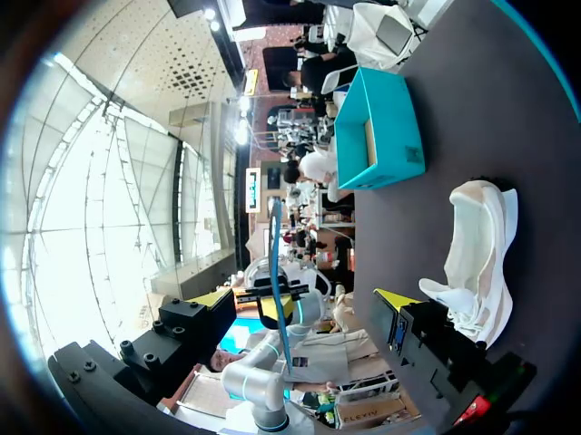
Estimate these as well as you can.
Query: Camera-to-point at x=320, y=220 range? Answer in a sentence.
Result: It's roughly 2.70 m from the lens.
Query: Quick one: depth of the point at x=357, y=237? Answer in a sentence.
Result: That's 0.95 m.
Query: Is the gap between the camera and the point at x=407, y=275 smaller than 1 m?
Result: yes
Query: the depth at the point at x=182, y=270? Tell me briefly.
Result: Looks like 5.00 m.
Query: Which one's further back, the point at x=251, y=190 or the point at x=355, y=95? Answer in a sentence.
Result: That's the point at x=251, y=190.
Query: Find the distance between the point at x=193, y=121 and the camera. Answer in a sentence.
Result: It's about 4.83 m away.
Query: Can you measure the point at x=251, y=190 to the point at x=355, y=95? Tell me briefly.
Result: Roughly 7.34 m.
